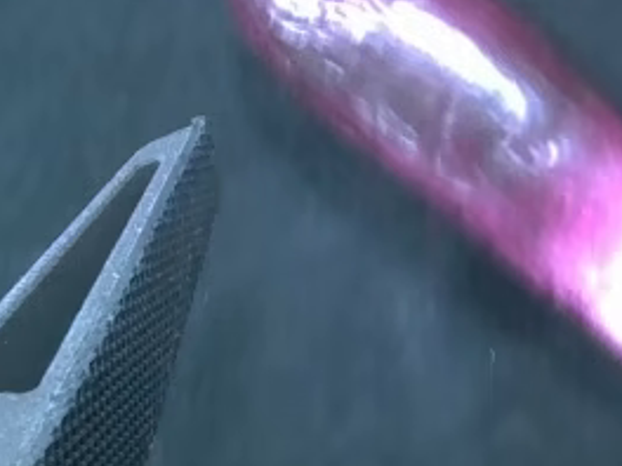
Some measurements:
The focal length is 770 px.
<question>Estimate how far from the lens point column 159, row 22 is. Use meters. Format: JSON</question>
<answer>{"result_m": 0.202}</answer>
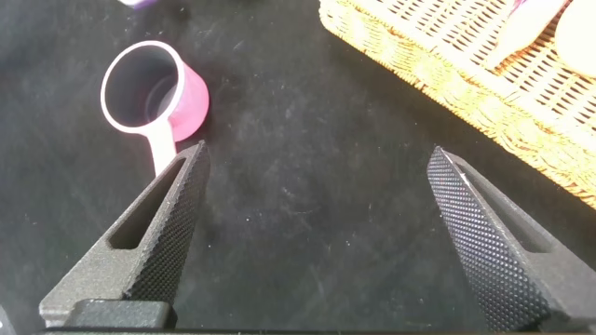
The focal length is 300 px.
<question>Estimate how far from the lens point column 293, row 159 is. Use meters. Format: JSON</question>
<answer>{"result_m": 0.279}</answer>
